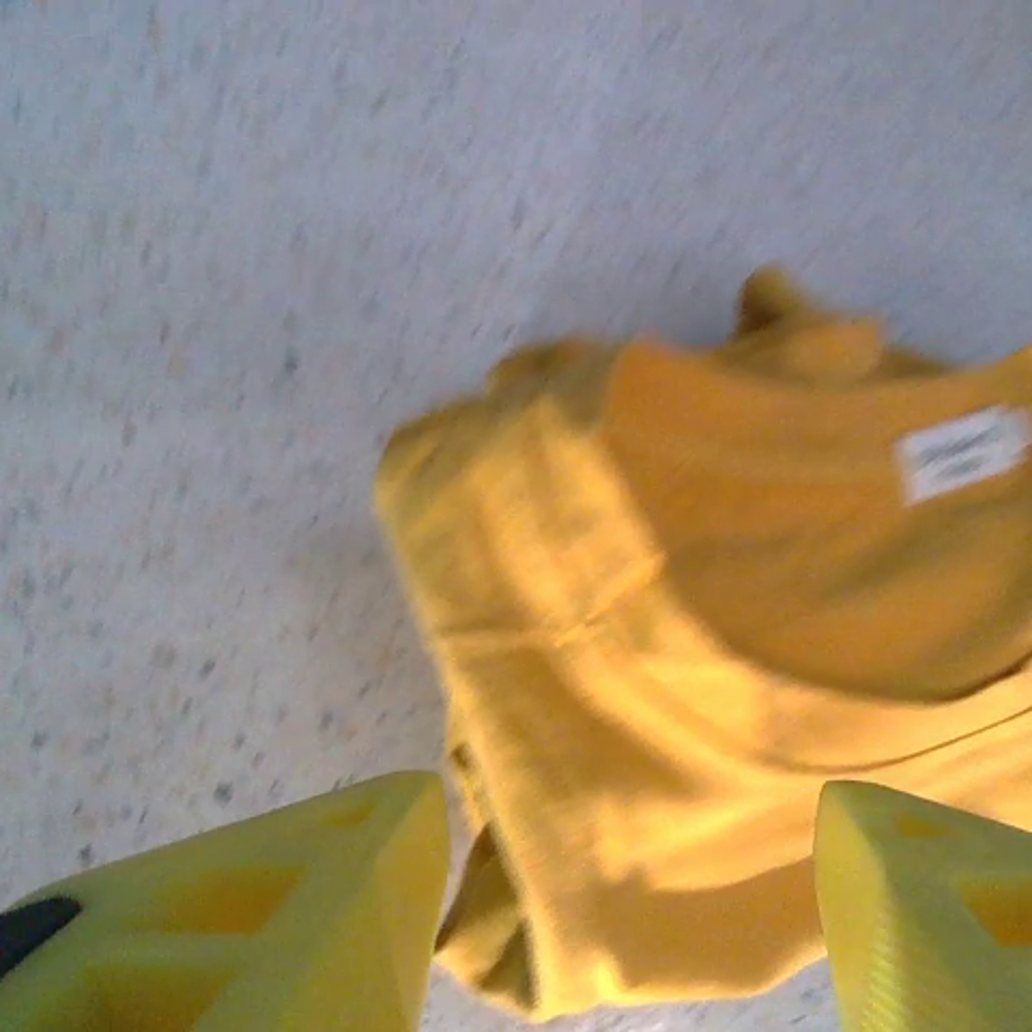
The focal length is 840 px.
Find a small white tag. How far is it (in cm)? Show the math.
Pixel: (947, 456)
Edges: (955, 420), (975, 481)
Apparent size = √((975 − 955)² + (481 − 420)²) = 64 px
Actual size ≈ 1.6 cm
Depth = focal length × actual size / apparent size = 840 × 1.6 / 64 = 21.0 cm
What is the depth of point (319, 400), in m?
0.215
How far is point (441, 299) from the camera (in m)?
0.236
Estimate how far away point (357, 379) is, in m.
0.221
